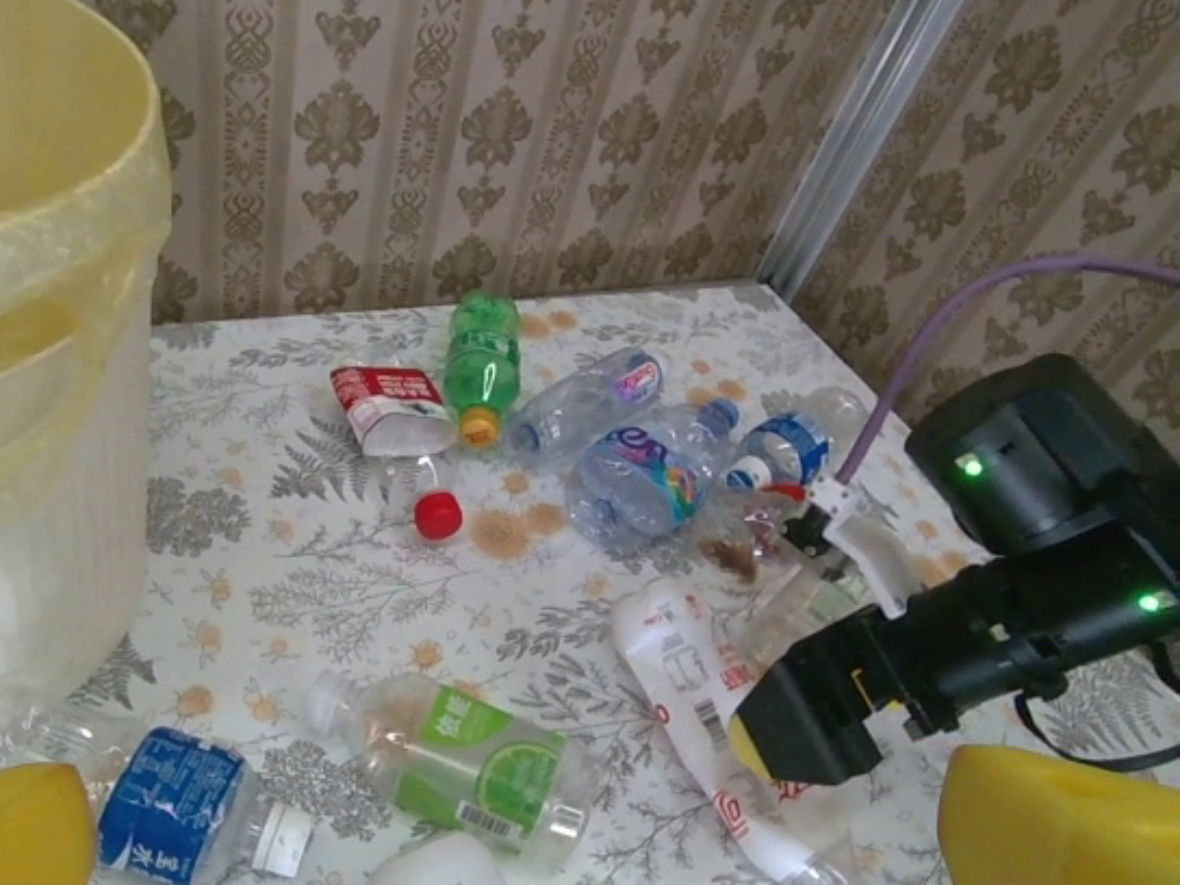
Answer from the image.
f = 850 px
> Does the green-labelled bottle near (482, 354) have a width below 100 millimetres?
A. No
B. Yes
B
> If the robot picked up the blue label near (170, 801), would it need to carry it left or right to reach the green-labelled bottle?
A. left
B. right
B
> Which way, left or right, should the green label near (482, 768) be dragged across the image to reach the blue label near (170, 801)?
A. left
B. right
A
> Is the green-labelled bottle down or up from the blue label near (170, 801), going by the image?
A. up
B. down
A
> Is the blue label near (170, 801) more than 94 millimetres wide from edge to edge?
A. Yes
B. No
B
